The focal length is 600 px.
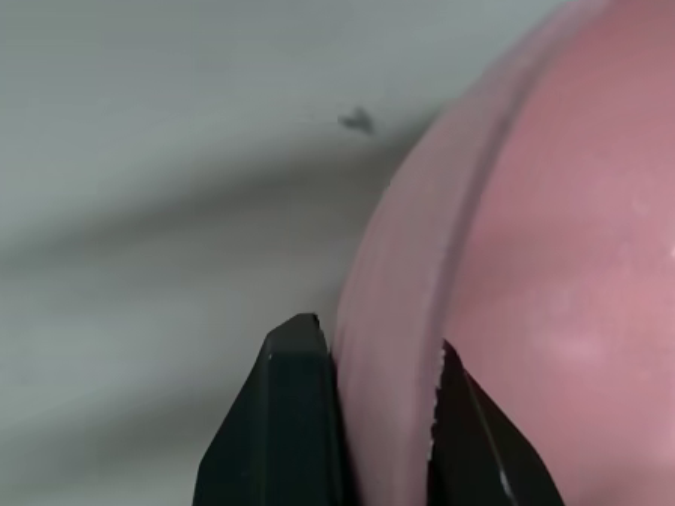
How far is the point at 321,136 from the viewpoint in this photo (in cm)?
16.3

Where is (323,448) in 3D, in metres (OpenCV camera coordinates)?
(-0.002, 0.021, 0.062)

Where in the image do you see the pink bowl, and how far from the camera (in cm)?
(589, 327), 14.3 cm

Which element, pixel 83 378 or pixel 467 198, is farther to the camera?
pixel 83 378

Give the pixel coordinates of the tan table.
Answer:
[33,205]

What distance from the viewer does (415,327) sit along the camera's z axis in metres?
0.062

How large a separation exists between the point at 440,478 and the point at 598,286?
0.094 meters

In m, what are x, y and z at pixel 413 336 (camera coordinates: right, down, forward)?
(0.008, 0.009, 0.062)

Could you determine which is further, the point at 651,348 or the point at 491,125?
the point at 651,348

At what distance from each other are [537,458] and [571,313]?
7.9 centimetres

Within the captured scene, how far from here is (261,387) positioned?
68 mm

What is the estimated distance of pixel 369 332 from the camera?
0.070m

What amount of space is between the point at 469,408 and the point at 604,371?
0.297 ft

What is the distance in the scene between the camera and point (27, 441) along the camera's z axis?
0.120 metres

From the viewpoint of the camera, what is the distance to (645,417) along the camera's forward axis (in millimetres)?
150

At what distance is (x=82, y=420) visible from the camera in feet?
0.404

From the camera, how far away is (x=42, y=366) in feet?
0.412
